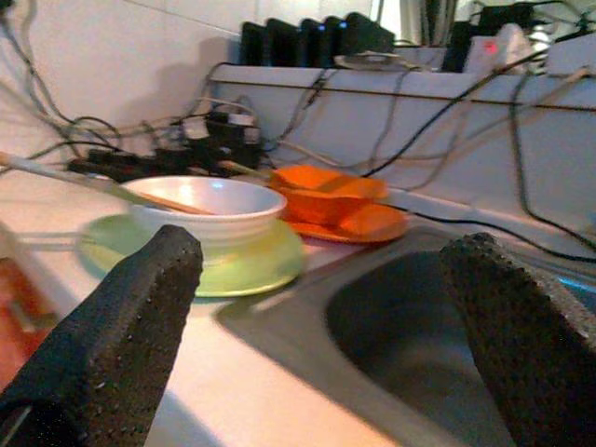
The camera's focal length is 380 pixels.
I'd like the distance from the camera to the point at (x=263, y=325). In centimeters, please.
28.8 cm
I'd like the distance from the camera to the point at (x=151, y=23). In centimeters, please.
80.7 cm
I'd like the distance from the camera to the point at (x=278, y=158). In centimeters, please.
83.3 cm
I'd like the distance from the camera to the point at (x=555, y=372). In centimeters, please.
6.5 cm
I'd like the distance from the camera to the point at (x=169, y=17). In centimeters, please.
83.3 cm
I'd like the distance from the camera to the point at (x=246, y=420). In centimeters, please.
20.3 cm
